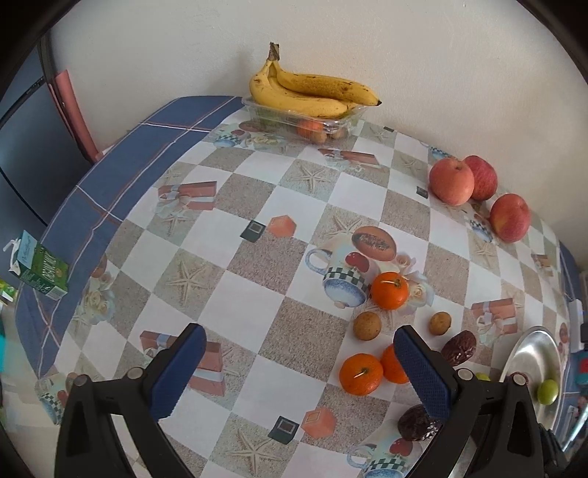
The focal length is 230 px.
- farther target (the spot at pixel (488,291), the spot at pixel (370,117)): The spot at pixel (370,117).
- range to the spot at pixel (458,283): 9 in.
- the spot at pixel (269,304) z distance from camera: 8 in.
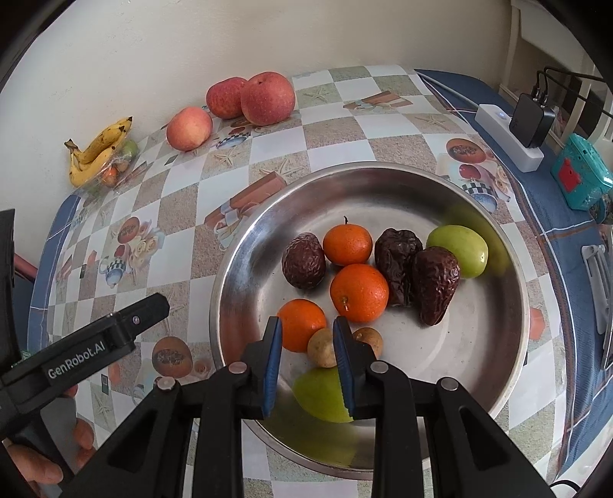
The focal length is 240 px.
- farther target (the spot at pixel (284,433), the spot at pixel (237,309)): The spot at pixel (237,309).
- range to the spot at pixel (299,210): 8 in.
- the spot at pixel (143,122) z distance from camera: 14 in.
